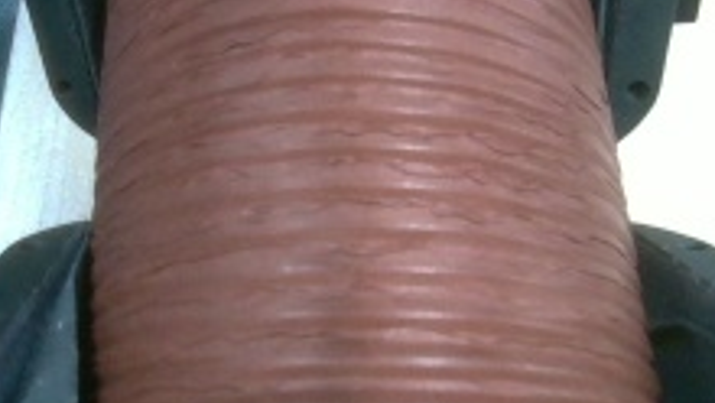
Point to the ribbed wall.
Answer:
(365, 248)

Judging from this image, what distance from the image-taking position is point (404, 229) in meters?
0.06

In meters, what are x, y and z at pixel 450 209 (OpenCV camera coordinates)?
(0.008, 0.001, 0.064)

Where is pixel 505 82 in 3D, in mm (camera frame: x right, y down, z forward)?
(15, -12, 74)

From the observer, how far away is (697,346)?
7.8cm

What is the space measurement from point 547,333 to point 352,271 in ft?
0.06

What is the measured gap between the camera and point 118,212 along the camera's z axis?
7.3 centimetres

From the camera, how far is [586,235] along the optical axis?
0.07m

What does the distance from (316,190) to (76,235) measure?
0.04m

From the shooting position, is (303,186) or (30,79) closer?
(303,186)

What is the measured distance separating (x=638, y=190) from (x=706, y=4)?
72 mm

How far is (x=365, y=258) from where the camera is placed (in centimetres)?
6.1

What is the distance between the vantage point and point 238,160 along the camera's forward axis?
0.216 ft

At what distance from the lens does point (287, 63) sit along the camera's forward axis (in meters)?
0.07

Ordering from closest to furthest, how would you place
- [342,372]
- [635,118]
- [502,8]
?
1. [342,372]
2. [502,8]
3. [635,118]

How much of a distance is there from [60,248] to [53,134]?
0.393 feet

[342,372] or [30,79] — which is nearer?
[342,372]

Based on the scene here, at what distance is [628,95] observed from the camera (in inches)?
4.35
